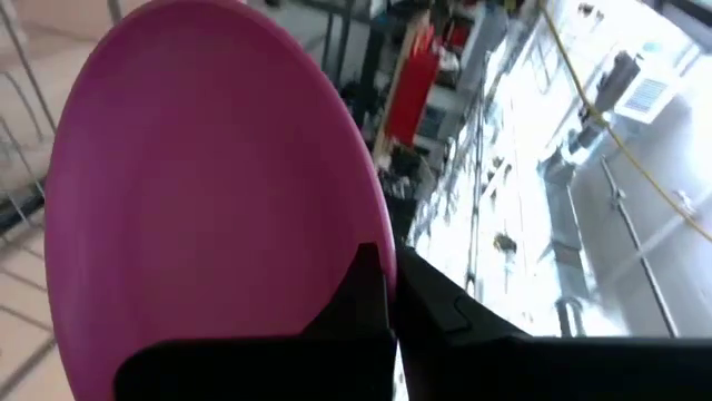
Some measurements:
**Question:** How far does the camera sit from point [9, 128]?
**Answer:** 14.0 inches

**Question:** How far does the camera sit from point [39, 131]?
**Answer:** 15.1 inches

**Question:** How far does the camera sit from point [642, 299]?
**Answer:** 107.7 inches

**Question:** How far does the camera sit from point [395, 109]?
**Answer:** 93.6 inches

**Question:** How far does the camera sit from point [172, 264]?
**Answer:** 6.2 inches

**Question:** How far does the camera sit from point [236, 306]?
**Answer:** 5.8 inches

